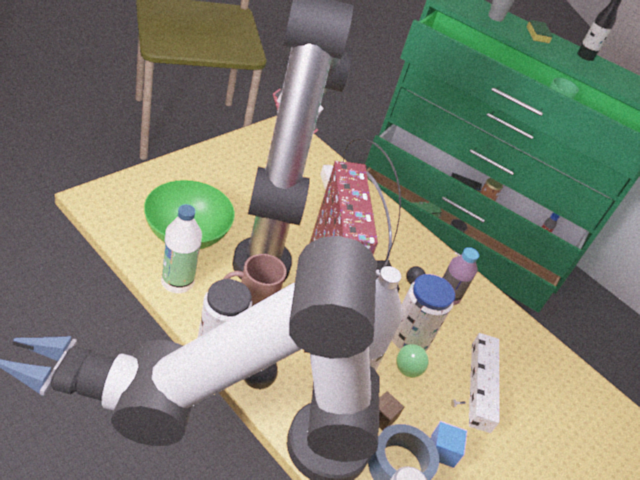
Input: How wide is the bottle @ column 181, row 251 from the gripper's point of view in m?
Output: 0.06 m
Input: Determine the distance from the ball @ column 412, row 361 to the bottle @ column 181, row 251. I need it in m.
Output: 0.46 m
Input: Would you mind estimating how wide the ball @ column 412, row 361 is in m?
Output: 0.06 m
Input: Find the distance between the bottle @ column 181, row 251 and the camera. I need it in m.
Output: 1.24 m
Input: What distance separates the ball @ column 412, row 361 from the camera in m?
Output: 1.26 m
Input: Quick one: depth of the bowl @ column 196, row 194 in m?
Output: 1.46 m
